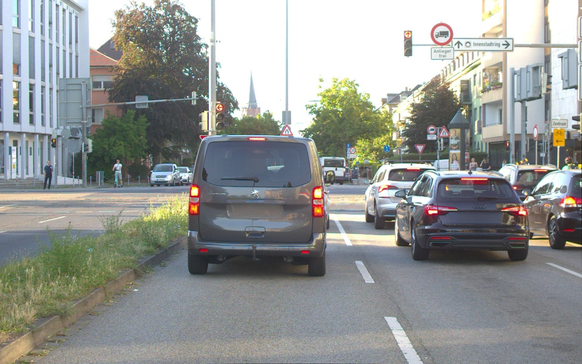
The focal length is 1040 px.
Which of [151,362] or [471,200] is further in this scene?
[471,200]

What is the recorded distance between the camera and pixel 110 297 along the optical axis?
11303mm

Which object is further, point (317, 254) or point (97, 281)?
point (317, 254)

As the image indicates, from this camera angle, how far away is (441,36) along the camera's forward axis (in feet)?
107

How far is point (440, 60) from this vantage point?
107 feet

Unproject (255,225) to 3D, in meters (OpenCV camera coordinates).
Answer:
(-0.43, 0.60, 13.33)

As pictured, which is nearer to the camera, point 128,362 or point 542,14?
point 128,362

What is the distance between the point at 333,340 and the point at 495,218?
22.8 ft

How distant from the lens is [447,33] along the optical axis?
32.7 m

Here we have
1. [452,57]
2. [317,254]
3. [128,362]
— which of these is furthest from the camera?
[452,57]

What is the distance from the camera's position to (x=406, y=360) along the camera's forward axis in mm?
8338

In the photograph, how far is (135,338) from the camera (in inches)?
356

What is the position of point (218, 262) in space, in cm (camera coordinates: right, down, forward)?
(-94, 112, 1388)

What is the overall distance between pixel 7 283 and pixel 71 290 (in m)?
0.64

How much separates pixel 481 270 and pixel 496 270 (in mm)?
211

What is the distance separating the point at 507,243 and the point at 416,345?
22.9 feet

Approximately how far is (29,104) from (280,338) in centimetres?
7311

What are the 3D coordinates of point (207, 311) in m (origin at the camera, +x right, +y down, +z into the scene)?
(-0.84, 1.36, 10.69)

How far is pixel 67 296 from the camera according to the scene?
1032 centimetres

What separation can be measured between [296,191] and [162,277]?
216 centimetres

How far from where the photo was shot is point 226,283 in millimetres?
13278

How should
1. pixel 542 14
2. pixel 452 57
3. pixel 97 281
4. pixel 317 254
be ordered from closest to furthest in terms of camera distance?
1. pixel 97 281
2. pixel 317 254
3. pixel 452 57
4. pixel 542 14

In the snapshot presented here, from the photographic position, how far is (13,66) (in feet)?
253
